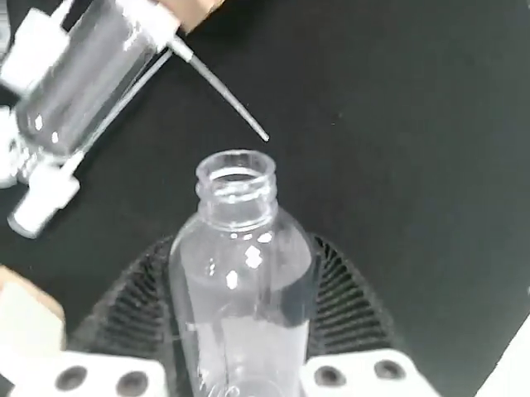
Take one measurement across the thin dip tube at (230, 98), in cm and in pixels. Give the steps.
True size ≈ 9.8 cm
Endpoints: (172, 40), (268, 136)
Size in the image = sqrt((268 - 172)^2 + (136 - 40)^2) = 136 px
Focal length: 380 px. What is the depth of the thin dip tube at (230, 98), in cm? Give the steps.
Distance from the camera = focal length * true size / size in the image = 380 * 9.8 / 136 = 27.4 cm
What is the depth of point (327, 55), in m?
0.32
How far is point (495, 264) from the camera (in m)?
0.44
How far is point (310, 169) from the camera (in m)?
0.32
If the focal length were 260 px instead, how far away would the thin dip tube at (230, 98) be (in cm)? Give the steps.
Distance from the camera = focal length * true size / size in the image = 260 * 9.8 / 136 = 18.7 cm
